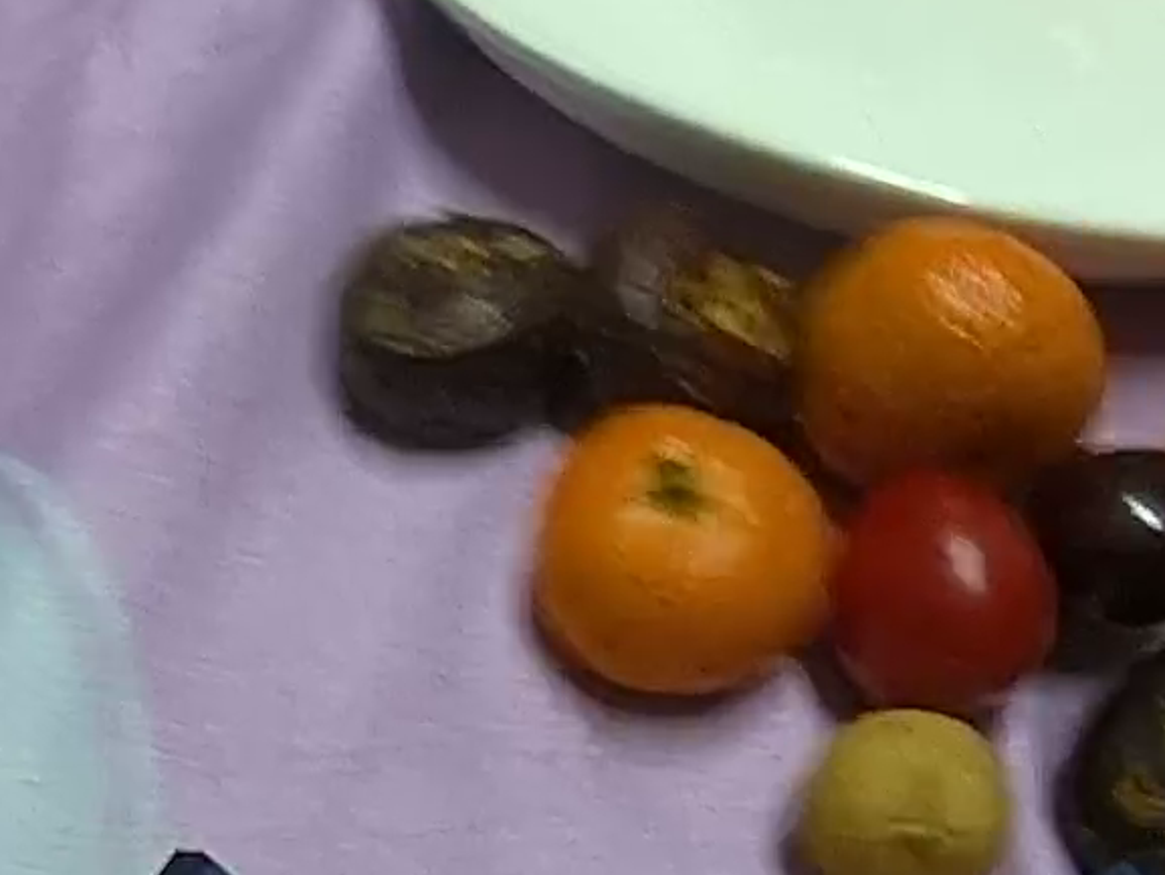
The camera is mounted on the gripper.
Question: Which would be the incorrect pick if the instruction was 'take the one on the right in this view', the small tan-yellow fruit at (903, 819) or the small orange fruit at (679, 536)?
[A] the small tan-yellow fruit
[B] the small orange fruit
Answer: [B]

Question: If the photo were mistakenly rotated 180 degrees and then flipped left-to-right, which side of centre would the small tan-yellow fruit at (903, 819) be on, left or right?
[A] left
[B] right
Answer: [B]

Question: Scanning upward from the bottom edge of the image, which of the small tan-yellow fruit at (903, 819) or the small orange fruit at (679, 536) do you hit last?
[A] the small tan-yellow fruit
[B] the small orange fruit
Answer: [B]

Question: If this image were projected onto a see-through screen, is the white plate at (881, 43) on the left or right for viewers behind the screen?
[A] left
[B] right
Answer: [A]

